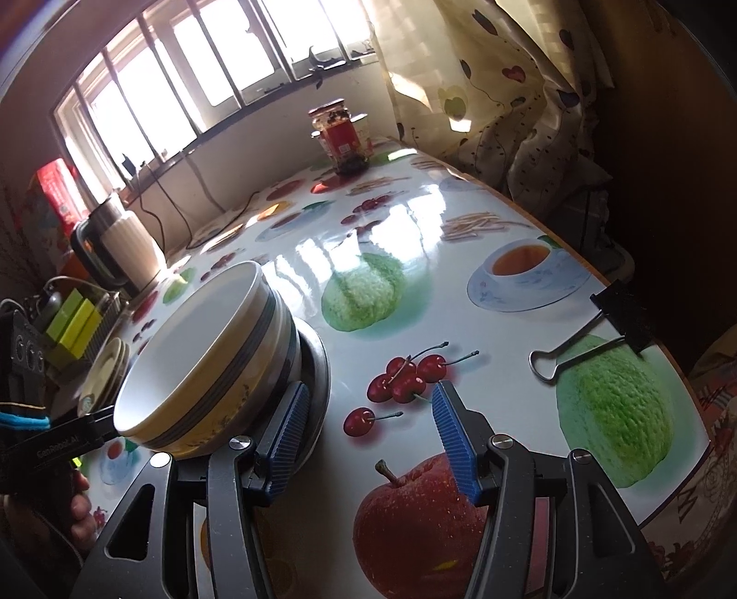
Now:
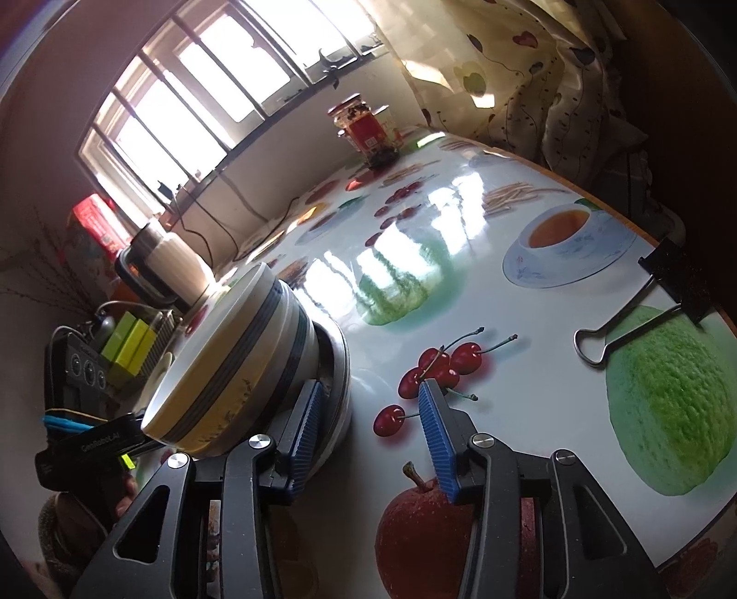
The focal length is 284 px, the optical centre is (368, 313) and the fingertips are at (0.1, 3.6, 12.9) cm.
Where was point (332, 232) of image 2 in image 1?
[296, 233]
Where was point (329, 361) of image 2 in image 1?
[309, 364]
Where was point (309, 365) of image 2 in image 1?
[295, 368]
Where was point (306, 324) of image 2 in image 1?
[294, 328]
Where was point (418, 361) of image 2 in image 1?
[386, 368]
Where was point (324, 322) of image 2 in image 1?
[301, 326]
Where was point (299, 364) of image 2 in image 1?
[291, 368]
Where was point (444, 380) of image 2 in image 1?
[412, 386]
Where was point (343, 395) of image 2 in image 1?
[326, 398]
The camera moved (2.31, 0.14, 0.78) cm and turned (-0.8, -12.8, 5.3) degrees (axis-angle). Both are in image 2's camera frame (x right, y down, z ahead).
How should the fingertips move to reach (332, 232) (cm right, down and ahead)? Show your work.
In image 1: (296, 233)
Lens distortion: too large to triangulate
Estimated depth ≈ 35.3 cm
Right of the camera ≈ -4.6 cm
Down from the camera ≈ -10.4 cm
Offset = (right, down, depth) - fingertips = (-4.6, -10.4, 35.3) - (0.1, 3.6, 12.9) = (-4.7, -14.0, 22.4) cm
Would the fingertips close on that exact spot? no
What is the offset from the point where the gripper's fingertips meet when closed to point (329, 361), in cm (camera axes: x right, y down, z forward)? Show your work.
In image 1: (309, 364)
Lens distortion: small
Without the rotation = (309, 364) rotated by (0.8, 12.8, -5.3) degrees = (378, 361)
Parallax in x = 378 - 329 = 49 px
Pixels from centre = 378 - 368 = 10 px
Depth = (focal length · move right - pixels from centre · move ahead) / parallax = (284 · 2.31 - 10 · 0.78) / 49 = (656.04 - 7.8) / 49 = 648.24 / 49 = 13.2 cm
Right of the camera = (x - centre x) · depth / focal length = (329 - 368) · 13.2 / 284 = -1.8 cm
Down from the camera = (y - centre y) · depth / focal length = (361 - 313) · 13.2 / 284 = 2.2 cm
Offset = (right, down, depth) - fingertips = (-1.8, 2.2, 13.2) - (0.1, 3.6, 12.9) = (-1.9, -1.4, 0.3) cm
Would the fingertips close on that exact spot? maybe
